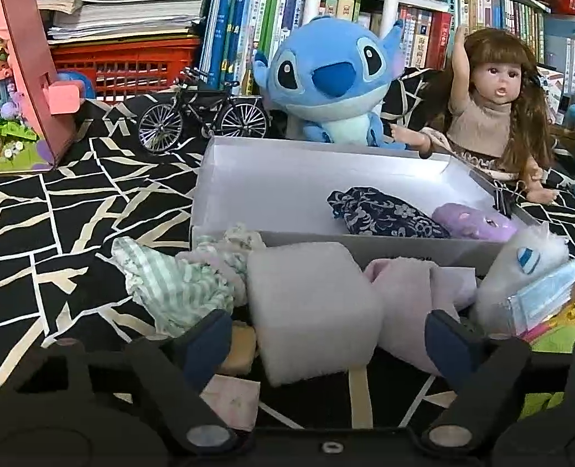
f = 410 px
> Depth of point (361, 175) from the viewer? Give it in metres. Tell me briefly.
0.463 m or so.
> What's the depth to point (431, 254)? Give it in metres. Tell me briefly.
About 0.278 m.
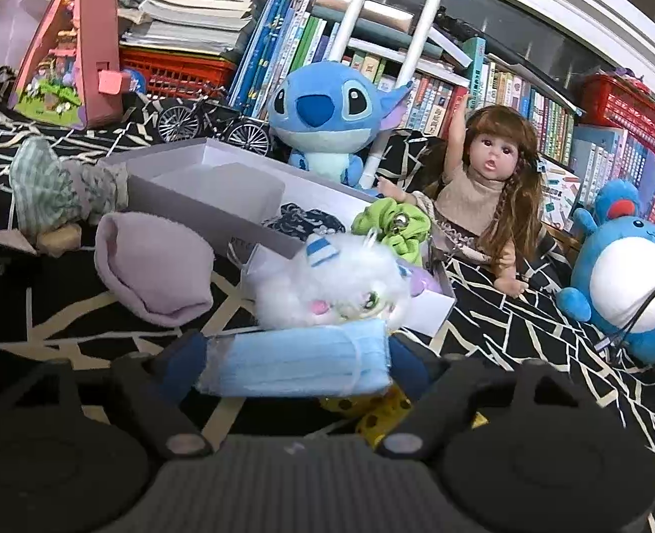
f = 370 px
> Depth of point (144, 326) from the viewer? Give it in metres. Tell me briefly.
0.172 m or so.
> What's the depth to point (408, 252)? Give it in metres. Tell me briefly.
About 0.311 m.
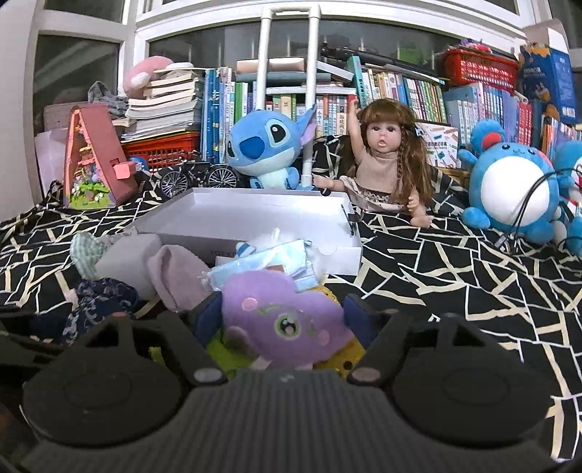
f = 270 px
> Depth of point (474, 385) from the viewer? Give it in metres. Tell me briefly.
0.043 m or so.
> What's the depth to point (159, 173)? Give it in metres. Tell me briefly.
About 0.562 m.
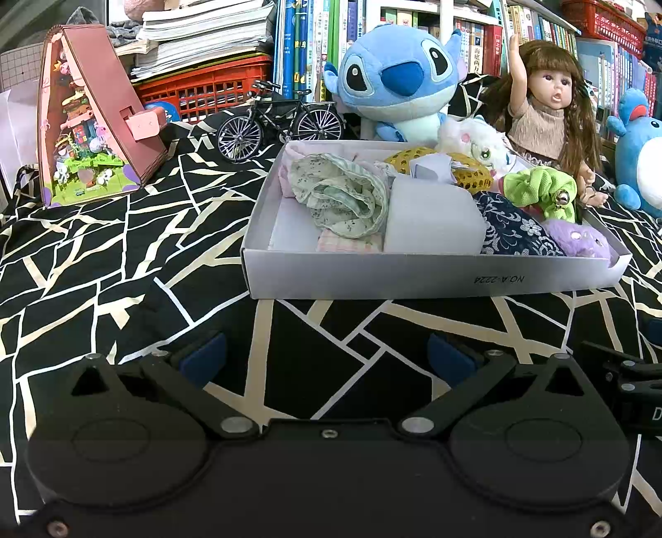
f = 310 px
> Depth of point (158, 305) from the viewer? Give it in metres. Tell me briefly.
0.166 m or so.
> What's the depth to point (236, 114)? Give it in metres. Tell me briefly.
About 0.349 m.
